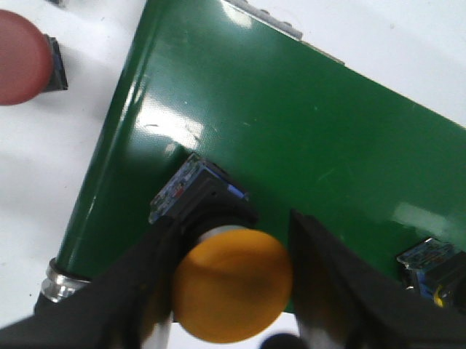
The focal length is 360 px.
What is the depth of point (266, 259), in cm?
11.1
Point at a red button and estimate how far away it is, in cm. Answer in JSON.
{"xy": [26, 63], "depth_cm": 14.8}
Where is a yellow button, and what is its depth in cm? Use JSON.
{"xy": [234, 280], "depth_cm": 10.9}
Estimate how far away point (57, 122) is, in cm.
22.3
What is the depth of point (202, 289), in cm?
10.8
